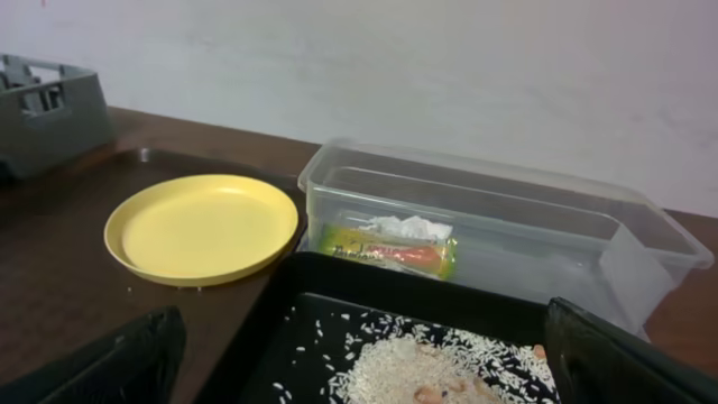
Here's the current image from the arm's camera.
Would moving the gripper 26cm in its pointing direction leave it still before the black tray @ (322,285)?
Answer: No
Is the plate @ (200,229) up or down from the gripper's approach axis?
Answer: Down
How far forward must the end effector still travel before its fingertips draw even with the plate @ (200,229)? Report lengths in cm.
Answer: 26.6cm
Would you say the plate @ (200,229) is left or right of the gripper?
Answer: Left
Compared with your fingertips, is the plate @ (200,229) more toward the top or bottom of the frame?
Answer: Top
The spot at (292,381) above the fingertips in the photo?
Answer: No
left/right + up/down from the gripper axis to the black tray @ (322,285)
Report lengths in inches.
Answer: 1.2in left, 5.2in down
